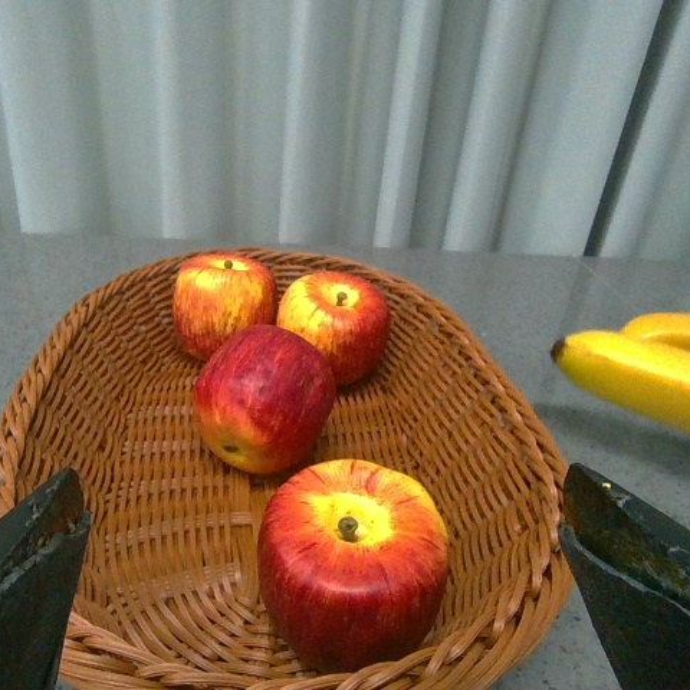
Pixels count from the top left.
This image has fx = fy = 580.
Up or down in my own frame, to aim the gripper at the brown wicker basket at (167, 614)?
Down.

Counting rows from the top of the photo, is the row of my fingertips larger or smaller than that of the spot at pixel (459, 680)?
Smaller.

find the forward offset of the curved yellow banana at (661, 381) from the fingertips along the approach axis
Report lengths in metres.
0.166 m.

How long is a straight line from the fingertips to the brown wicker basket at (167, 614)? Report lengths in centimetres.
15.8 cm.

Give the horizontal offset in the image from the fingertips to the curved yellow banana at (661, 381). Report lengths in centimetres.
Right: 19.6 cm.

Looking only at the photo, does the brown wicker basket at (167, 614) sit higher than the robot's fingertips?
No.

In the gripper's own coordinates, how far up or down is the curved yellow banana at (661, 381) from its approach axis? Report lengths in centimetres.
Down: 8.8 cm.

